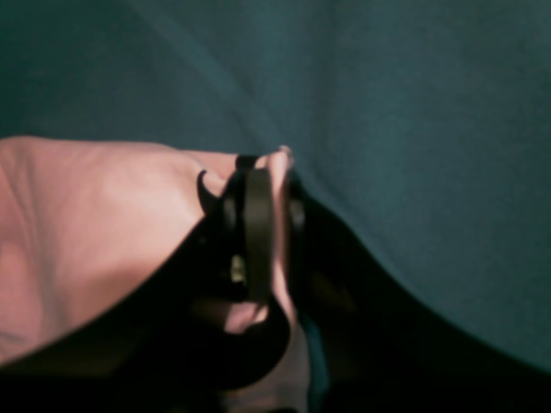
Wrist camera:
> Which is closer to where the photo was taken from, the spot at (538, 229) or the spot at (347, 191)?
the spot at (538, 229)
> Measure how far the spot at (538, 229) and the spot at (218, 102) are from each other. No need to be exact. Spell it out.
fourteen centimetres
> Work out which of the spot at (218, 102) and the spot at (371, 138) is closer to the camera.
the spot at (371, 138)
